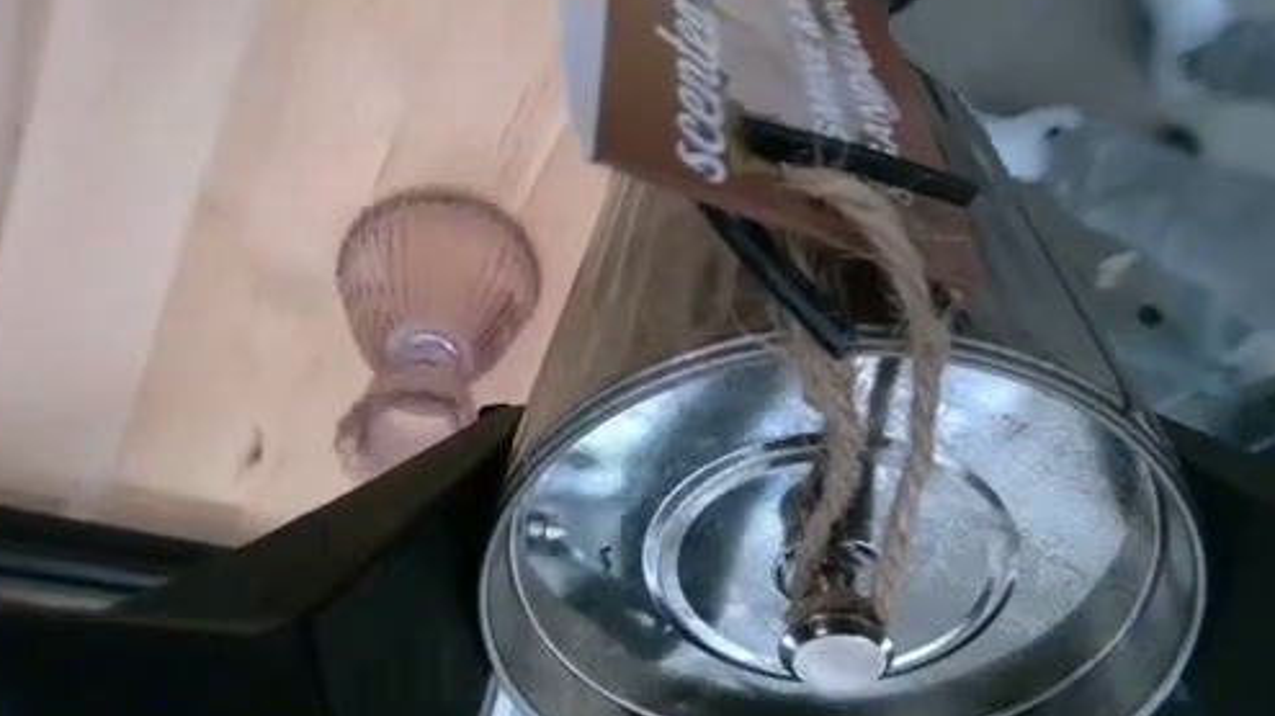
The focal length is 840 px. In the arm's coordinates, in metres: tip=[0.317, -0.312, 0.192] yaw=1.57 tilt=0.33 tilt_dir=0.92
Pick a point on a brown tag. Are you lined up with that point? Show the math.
Brown tag: at (748, 37)
Where the gripper would land: (828, 452)
Gap right in the image ≈ -0.009 m
Gap up in the image ≈ 0.052 m
Image right, in the arm's axes = (cos(yaw), sin(yaw)) = (cos(1.57), sin(1.57)) = (0.001, 1.000)
Image up, in the arm's axes = (-sin(yaw), cos(yaw)) = (-1.000, 0.001)
Move = gap right · image right + gap up · image up = -0.009 · (0.001, 1.000) + 0.052 · (-1.000, 0.001) = (-0.052, -0.009) m
Target = tip + move = (0.317, -0.312) + (-0.052, -0.009) = (0.265, -0.321) m
Distance to move = √((-0.052)² + (-0.009)²) = 0.053 m
Lined up (within 0.02 m)? 0.053 ≥ 0.02, so no
